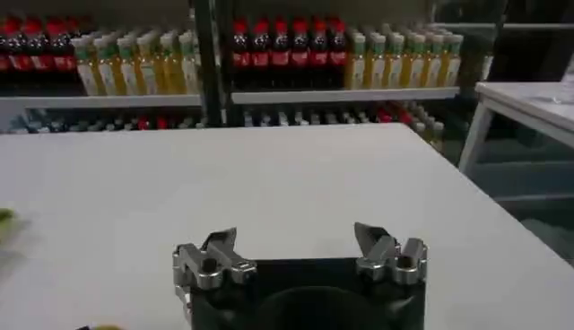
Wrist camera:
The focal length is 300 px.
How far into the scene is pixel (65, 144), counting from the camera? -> approx. 576 mm
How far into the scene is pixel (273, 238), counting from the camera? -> approx. 352 mm
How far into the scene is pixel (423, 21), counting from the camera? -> approx. 1350 mm
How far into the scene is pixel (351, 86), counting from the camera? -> approx. 1131 mm
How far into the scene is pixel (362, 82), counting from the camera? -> approx. 1136 mm
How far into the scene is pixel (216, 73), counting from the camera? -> approx. 978 mm
